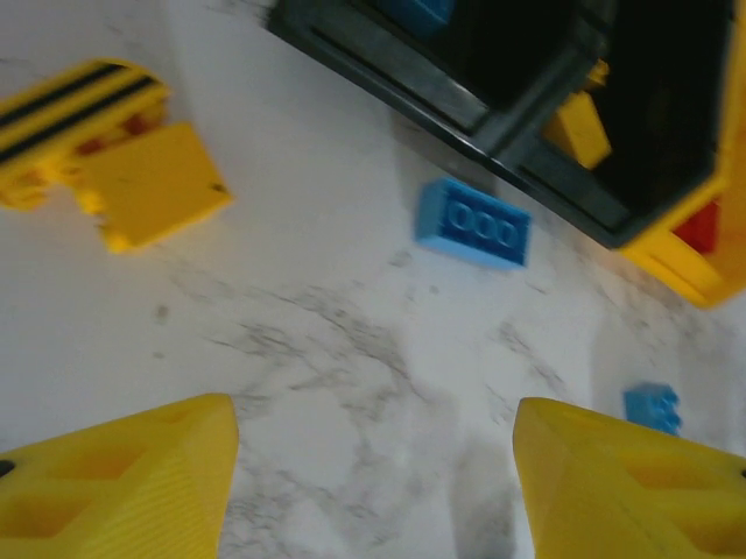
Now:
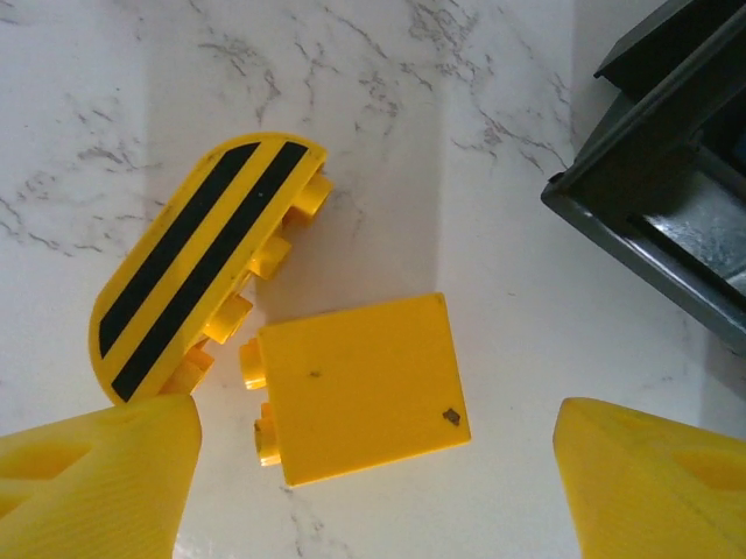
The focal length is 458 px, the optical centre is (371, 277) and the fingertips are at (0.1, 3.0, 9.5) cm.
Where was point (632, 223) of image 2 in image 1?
[312, 31]
